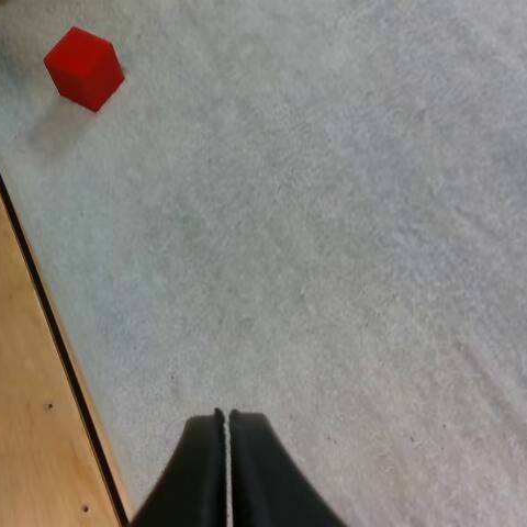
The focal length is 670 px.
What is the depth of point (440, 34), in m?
0.521
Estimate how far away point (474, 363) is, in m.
0.404
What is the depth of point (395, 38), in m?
0.526
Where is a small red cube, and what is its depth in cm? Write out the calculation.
Location: (85, 68)
Edges: (61, 94), (108, 42)
Span in the image = sqrt((108 - 61)^2 + (94 - 42)^2) = 70 px
True span: about 5.8 cm
Depth = focal length * true span / span in the image = 670 * 5.8 / 70 = 55.5 cm
